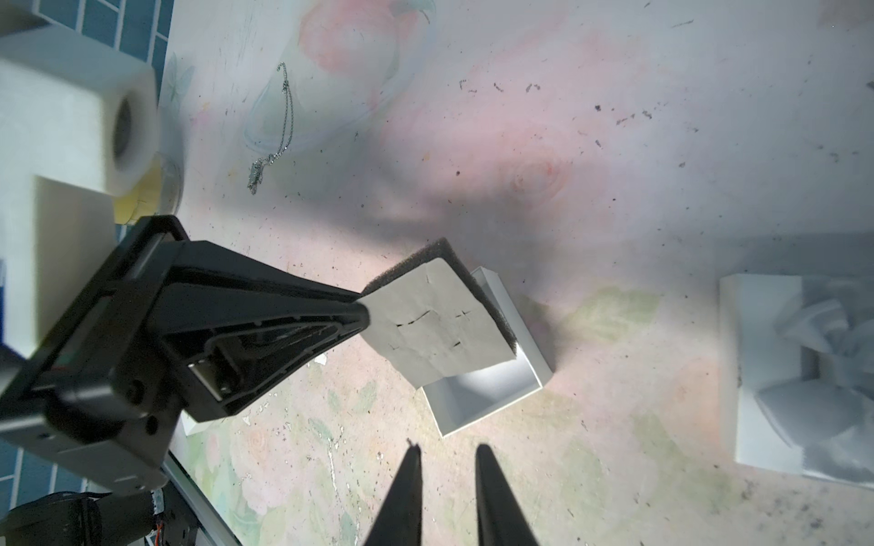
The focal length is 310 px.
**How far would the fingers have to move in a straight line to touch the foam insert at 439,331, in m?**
0.06 m.

